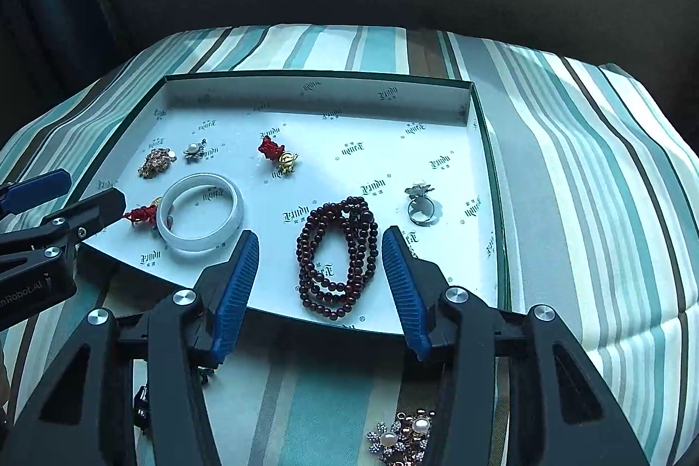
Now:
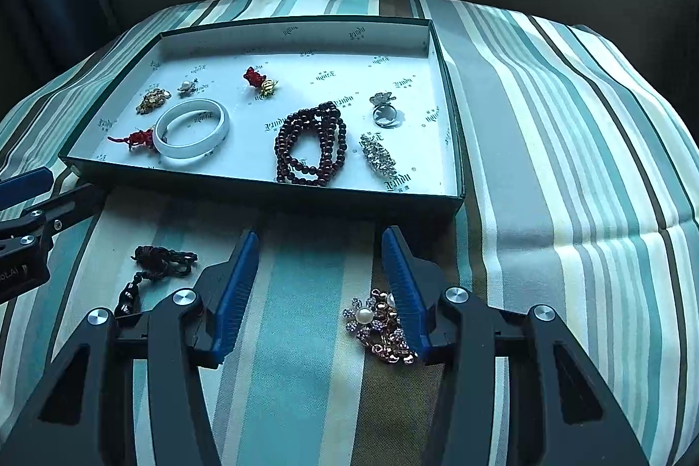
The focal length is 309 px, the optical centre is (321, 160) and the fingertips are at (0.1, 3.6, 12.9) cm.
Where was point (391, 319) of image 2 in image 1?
[414, 443]
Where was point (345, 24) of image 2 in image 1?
[375, 83]
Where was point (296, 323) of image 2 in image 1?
[318, 443]
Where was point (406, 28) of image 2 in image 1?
[443, 91]
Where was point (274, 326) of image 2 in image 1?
[296, 445]
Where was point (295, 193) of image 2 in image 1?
[322, 327]
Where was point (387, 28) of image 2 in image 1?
[422, 90]
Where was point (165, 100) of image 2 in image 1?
[170, 165]
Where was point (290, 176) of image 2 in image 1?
[315, 289]
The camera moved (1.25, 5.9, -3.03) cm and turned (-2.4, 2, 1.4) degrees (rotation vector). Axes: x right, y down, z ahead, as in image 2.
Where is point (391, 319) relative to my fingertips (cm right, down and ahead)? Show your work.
Same point in image 1: (414, 443)
Lens distortion: too large to triangulate
Estimated depth ~ 14.1 cm
Right of the camera ~ 3.6 cm
Down from the camera ~ 8.3 cm
Offset = (right, down, depth) - fingertips = (3.6, 8.3, 14.1) - (0.1, 3.6, 12.9) = (3.5, 4.7, 1.2) cm
Between the fingers? no
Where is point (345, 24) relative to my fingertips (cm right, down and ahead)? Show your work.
Same point in image 1: (375, 83)
Lens distortion: too large to triangulate
Estimated depth ~ 30.0 cm
Right of the camera ~ 2.6 cm
Down from the camera ~ -14.1 cm
Offset = (right, down, depth) - fingertips = (2.6, -14.1, 30.0) - (0.1, 3.6, 12.9) = (2.5, -17.7, 17.1) cm
Between the fingers? no
